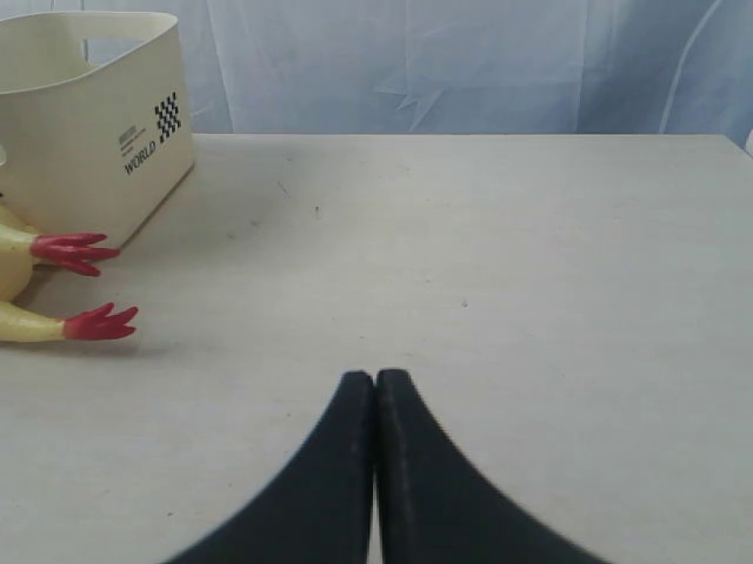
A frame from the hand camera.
Q: The small chicken, left or right of the fingertips, and how much?
A: 211 mm to the left
Q: Distance from the jaw tips to the small chicken along the approach axis?
A: 238 mm
